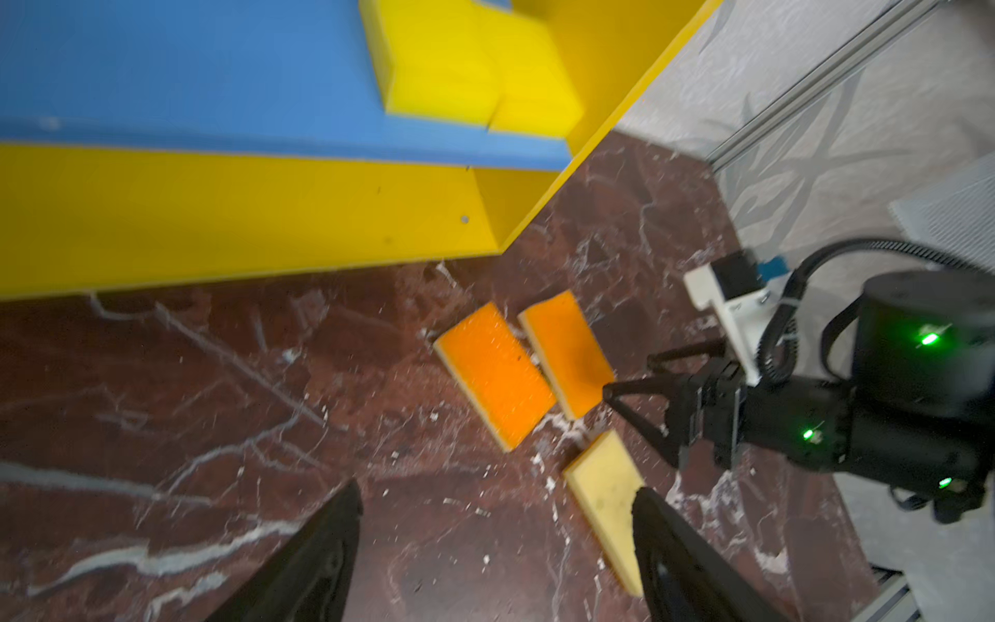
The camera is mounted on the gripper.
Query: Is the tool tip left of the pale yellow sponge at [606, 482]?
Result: yes
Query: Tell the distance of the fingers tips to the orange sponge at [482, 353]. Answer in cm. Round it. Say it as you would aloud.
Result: twenty-three centimetres
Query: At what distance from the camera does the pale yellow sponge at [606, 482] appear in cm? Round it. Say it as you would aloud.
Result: thirty-three centimetres
